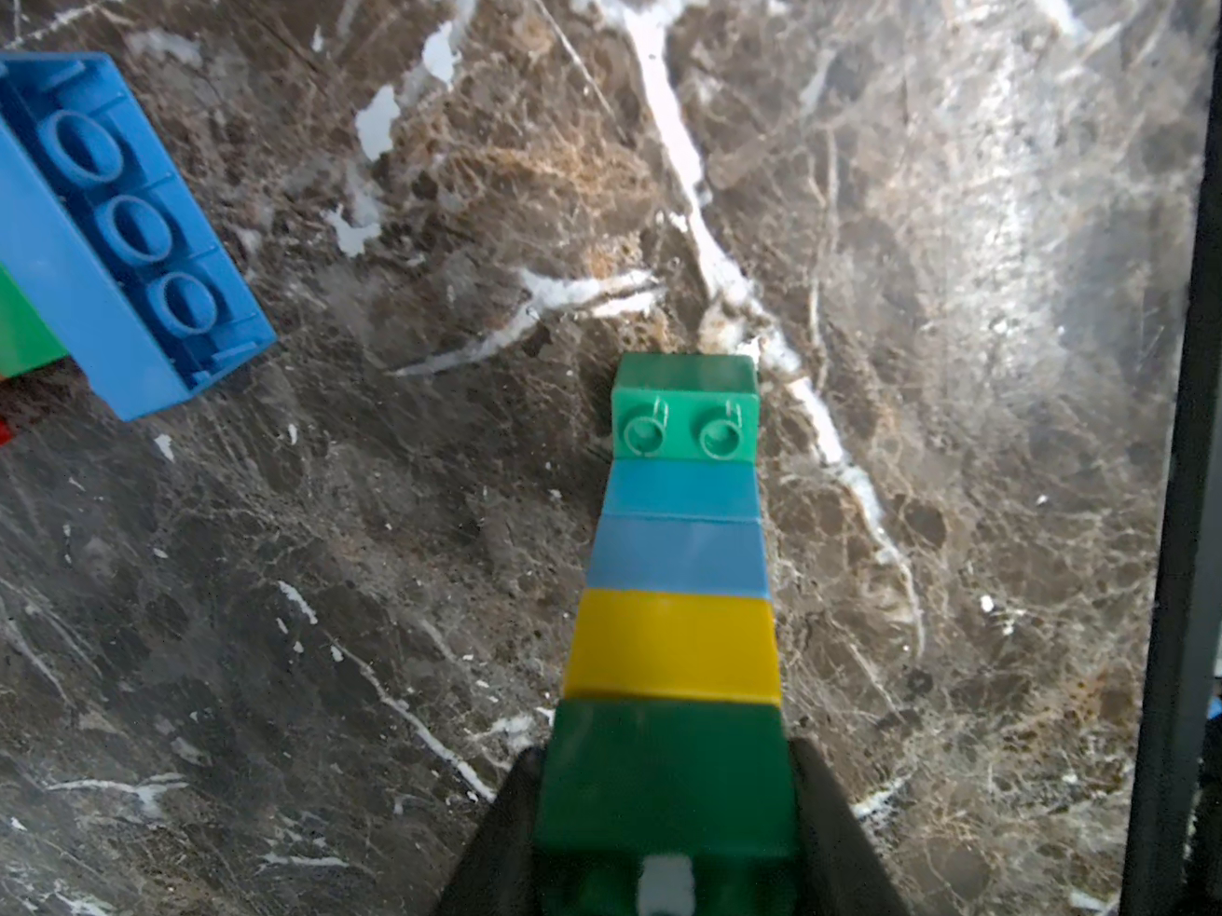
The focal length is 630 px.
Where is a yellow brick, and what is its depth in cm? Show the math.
Pixel: (658, 646)
Opposite edges: (573, 642), (776, 651)
Apparent size = sqrt((776 - 573)^2 + (651 - 642)^2) = 203 px
Real size ≈ 3.1 cm
Depth = focal length * real size / apparent size = 630 * 3.1 / 203 = 9.6 cm
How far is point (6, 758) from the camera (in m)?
0.26
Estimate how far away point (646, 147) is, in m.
0.13
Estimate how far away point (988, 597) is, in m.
0.17
